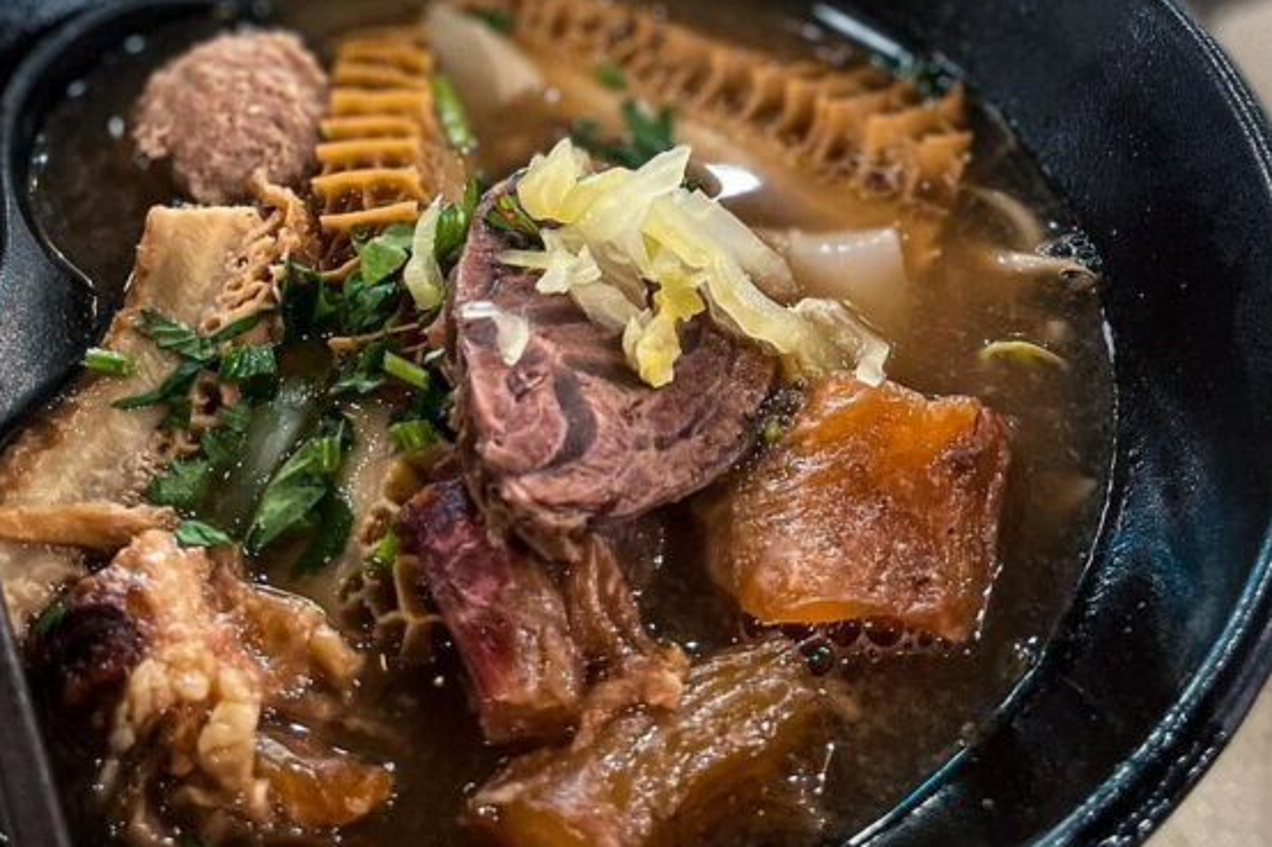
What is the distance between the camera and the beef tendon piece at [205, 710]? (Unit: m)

About 0.336 m.

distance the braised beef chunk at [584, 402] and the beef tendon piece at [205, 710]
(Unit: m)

About 0.059 m.

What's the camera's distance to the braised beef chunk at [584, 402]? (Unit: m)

About 0.350 m.

